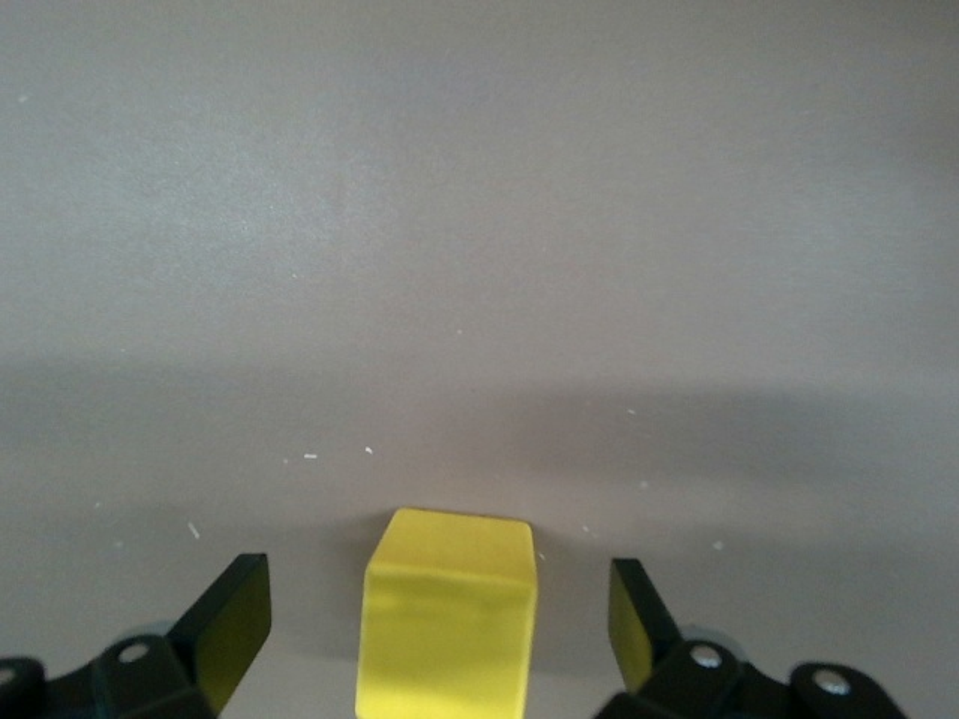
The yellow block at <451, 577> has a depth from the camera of sixteen centimetres.
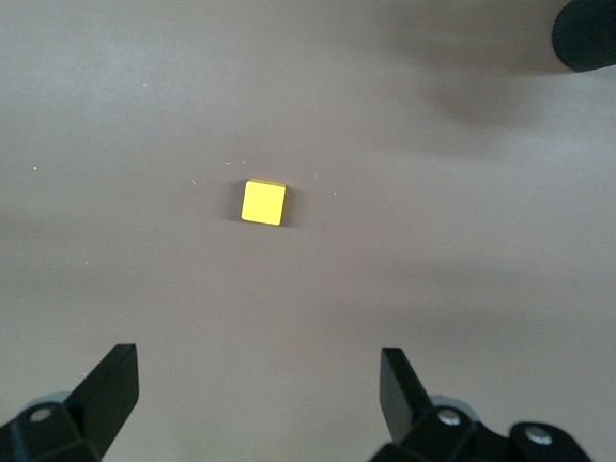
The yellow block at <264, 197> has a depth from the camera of fifty-two centimetres.
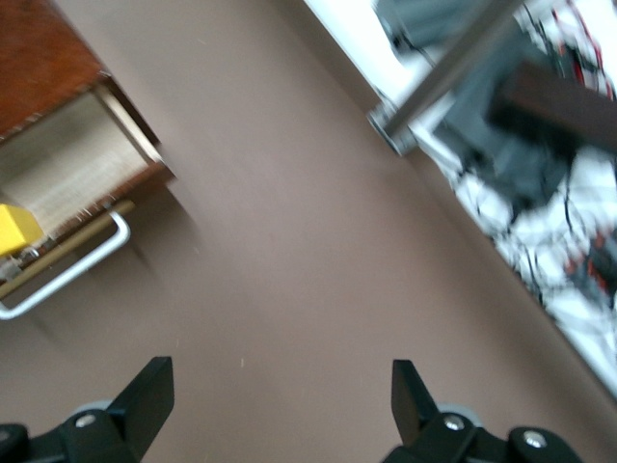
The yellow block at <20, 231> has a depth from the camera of thirty-nine centimetres.
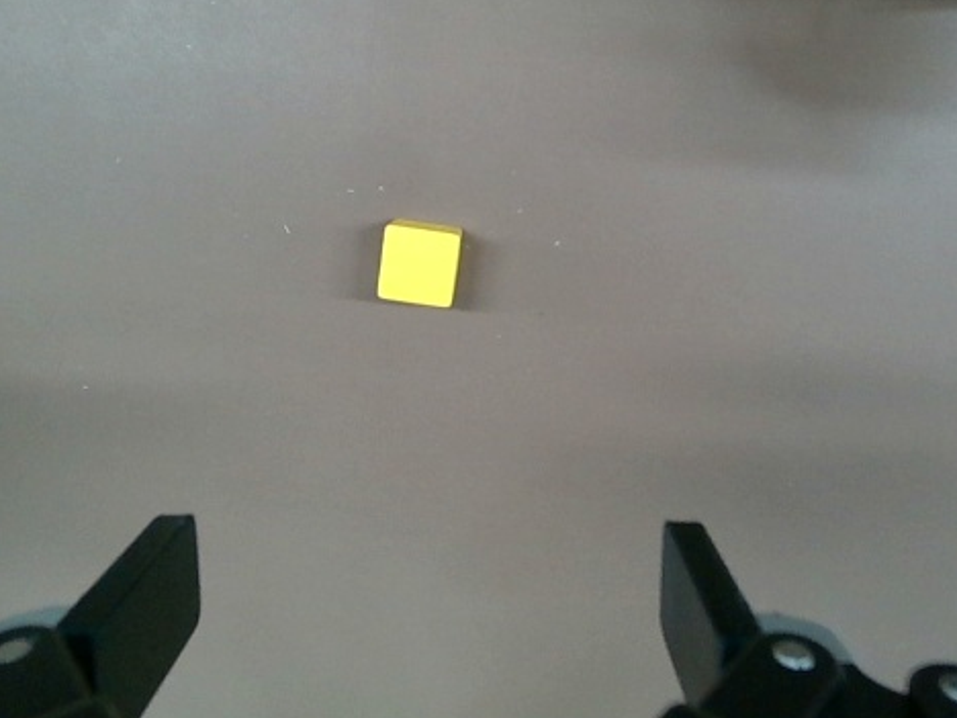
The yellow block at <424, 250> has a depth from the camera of fifty-two centimetres.
